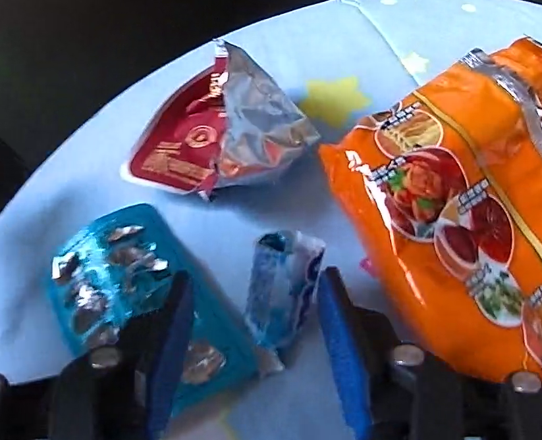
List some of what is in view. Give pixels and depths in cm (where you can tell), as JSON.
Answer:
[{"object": "teal blister pack", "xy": [126, 293], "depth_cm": 14.8}, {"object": "torn red wrapper", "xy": [218, 142]}, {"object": "small blue-and-white wrapper", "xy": [280, 293], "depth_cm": 12.3}, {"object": "big orange bag", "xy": [521, 241], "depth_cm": 10.8}]

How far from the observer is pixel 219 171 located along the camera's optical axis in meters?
0.14

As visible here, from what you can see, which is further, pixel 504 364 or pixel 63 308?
pixel 63 308

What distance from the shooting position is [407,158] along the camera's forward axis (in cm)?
11.7

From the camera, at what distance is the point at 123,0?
571mm

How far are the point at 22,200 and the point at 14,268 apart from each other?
0.05 meters

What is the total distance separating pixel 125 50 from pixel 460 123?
631 mm

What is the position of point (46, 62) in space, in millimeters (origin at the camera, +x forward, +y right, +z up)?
(457, -306, 209)

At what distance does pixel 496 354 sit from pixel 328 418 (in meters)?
0.06

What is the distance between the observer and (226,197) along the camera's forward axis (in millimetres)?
181

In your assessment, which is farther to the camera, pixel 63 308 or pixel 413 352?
pixel 63 308

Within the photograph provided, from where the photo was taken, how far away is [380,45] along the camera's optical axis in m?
0.22

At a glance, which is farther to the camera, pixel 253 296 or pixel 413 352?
pixel 253 296

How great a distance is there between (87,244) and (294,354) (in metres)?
0.10

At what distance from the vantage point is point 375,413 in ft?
0.22

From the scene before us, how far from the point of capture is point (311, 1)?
855 millimetres

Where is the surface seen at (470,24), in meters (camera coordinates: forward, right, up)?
(0.213, 0.129, 0.121)

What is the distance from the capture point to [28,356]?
15.4 centimetres
